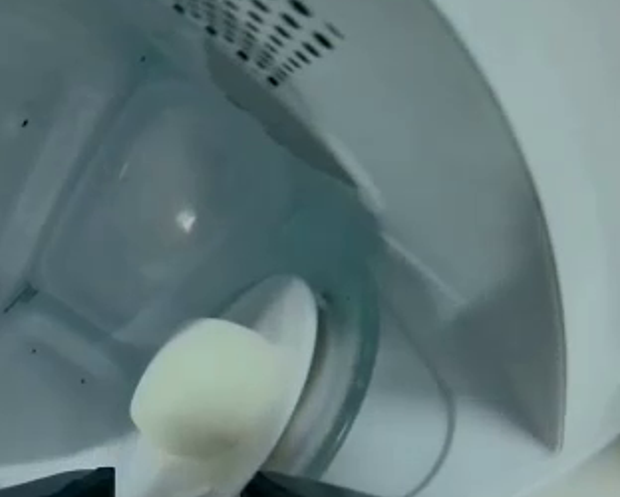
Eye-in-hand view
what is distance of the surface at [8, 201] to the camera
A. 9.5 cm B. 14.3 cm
B.
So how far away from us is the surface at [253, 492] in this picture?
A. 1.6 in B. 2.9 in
B.
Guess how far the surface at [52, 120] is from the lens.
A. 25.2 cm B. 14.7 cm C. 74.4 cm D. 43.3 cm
B.
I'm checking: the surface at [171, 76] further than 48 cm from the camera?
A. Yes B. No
B.
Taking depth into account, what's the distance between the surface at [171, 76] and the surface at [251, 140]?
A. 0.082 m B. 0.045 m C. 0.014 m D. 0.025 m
A.
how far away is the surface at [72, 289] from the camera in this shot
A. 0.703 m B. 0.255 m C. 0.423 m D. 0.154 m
B.
